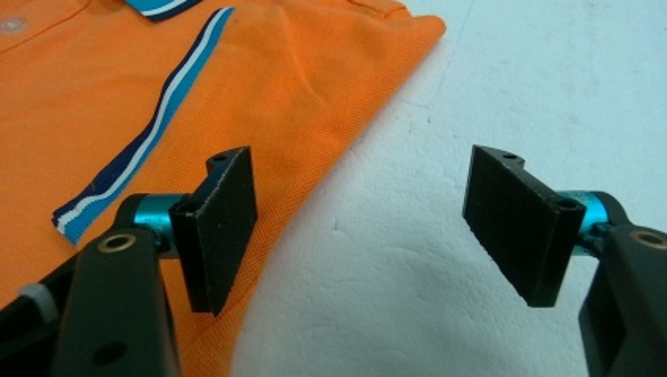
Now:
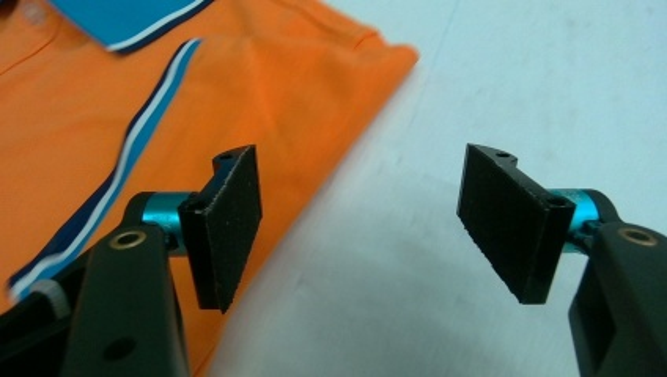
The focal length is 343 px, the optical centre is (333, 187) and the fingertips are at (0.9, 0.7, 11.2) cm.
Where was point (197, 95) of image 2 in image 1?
[233, 54]
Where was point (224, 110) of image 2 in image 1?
[259, 69]
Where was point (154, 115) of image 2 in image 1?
[192, 71]
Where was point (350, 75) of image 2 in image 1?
[381, 40]
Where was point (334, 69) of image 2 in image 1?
[366, 35]
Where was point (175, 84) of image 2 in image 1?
[211, 44]
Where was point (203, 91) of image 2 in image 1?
[239, 51]
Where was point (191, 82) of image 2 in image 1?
[226, 43]
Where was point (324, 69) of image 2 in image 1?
[357, 34]
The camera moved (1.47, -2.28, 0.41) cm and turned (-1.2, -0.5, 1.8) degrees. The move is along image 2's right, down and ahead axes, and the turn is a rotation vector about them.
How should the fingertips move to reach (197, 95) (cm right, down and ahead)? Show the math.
In image 1: (233, 54)
Lens distortion: small
Without the rotation = (233, 54) rotated by (1.2, 0.5, -1.8) degrees = (231, 49)
Shift in y = 49 - 95 = -46 px
Pixels from centre = 49 - 187 = -138 px
Depth = (focal length · move down - pixels from centre · move ahead) / shift = (343 · (-2.28) - (-138) · 0.41) / (-46) = (-782.04 - (-56.58)) / (-46) = -725.46 / (-46) = 15.8 cm
Right of the camera = (x - centre x) · depth / focal length = (197 - 333) · 15.8 / 343 = -6.3 cm
Down from the camera = (y - centre y) · depth / focal length = (95 - 187) · 15.8 / 343 = -4.2 cm
Offset = (right, down, depth) - fingertips = (-6.3, -4.2, 15.8) - (0.9, 0.7, 11.2) = (-7.2, -4.9, 4.6) cm
Between the fingers? no
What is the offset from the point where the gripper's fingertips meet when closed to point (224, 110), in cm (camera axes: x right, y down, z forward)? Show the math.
In image 1: (259, 69)
Lens distortion: small
Without the rotation = (259, 69) rotated by (1.2, 0.5, -1.8) degrees = (258, 63)
Shift in y = 63 - 110 = -47 px
Pixels from centre = 63 - 187 = -124 px
Depth = (focal length · move down - pixels from centre · move ahead) / shift = (343 · (-2.28) - (-124) · 0.41) / (-47) = (-782.04 - (-50.84)) / (-47) = -731.2 / (-47) = 15.6 cm
Right of the camera = (x - centre x) · depth / focal length = (224 - 333) · 15.6 / 343 = -5.0 cm
Down from the camera = (y - centre y) · depth / focal length = (110 - 187) · 15.6 / 343 = -3.5 cm
Offset = (right, down, depth) - fingertips = (-5.0, -3.5, 15.6) - (0.9, 0.7, 11.2) = (-5.9, -4.2, 4.4) cm
Between the fingers? no
